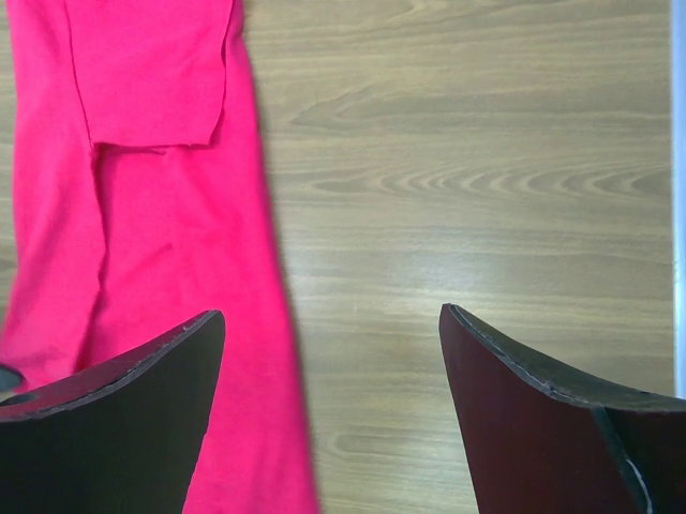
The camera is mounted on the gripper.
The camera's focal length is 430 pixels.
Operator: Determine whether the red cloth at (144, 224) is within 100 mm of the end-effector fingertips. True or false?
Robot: false
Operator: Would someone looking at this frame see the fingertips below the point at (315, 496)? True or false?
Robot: false
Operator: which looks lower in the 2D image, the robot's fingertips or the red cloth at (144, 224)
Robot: the robot's fingertips
